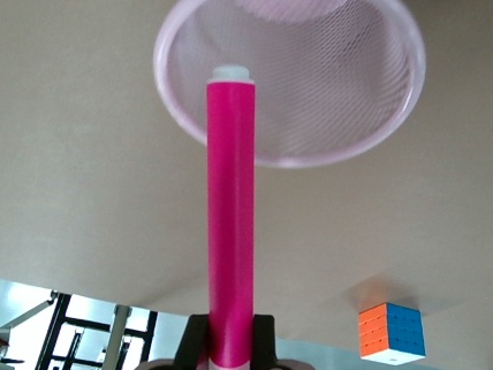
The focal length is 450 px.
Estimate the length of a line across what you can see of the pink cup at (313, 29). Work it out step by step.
Actual size ≈ 7.6 cm
Edges: (160, 29), (418, 29)
Size in the image = 418 - 160 = 258 px
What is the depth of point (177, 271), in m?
0.530
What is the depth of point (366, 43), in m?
0.192
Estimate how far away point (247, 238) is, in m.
0.140
